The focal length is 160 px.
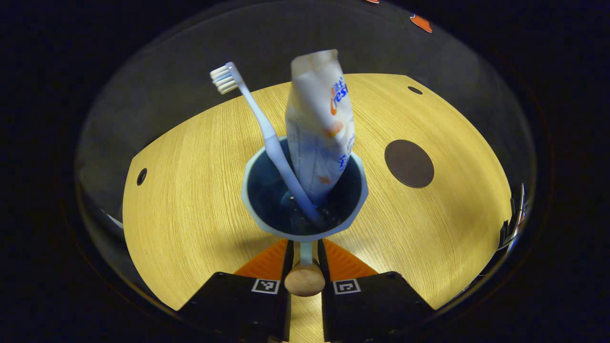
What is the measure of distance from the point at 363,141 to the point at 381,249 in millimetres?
192

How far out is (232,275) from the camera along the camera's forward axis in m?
0.067

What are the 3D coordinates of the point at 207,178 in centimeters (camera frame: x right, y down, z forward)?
(-16.2, 0.7, 21.7)

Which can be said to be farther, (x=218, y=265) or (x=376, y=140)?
(x=376, y=140)

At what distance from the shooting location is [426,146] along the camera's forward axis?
0.227 metres

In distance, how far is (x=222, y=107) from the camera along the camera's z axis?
0.312 metres

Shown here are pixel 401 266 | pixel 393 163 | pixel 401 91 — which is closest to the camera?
pixel 401 266

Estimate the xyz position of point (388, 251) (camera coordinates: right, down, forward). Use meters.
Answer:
(0.109, 0.112, 0.151)

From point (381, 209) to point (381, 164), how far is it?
0.264 feet

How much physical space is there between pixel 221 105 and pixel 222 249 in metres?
0.372

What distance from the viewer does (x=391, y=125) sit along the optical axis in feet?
0.822

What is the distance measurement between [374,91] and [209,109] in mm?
439

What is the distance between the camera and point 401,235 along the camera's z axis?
15.9cm

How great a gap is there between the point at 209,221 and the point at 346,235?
0.191m

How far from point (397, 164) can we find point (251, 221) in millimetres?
240

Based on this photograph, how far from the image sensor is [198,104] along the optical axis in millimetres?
289

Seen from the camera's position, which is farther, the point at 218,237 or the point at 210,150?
the point at 210,150

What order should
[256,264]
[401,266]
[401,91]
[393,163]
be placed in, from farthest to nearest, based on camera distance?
[401,91]
[393,163]
[401,266]
[256,264]

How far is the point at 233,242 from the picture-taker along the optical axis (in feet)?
0.556

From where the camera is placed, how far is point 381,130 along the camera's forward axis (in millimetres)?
245

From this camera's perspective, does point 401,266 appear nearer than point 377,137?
Yes

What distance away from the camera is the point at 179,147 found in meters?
0.262

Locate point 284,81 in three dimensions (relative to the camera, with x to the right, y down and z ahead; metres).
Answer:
(-0.054, -0.290, 0.337)
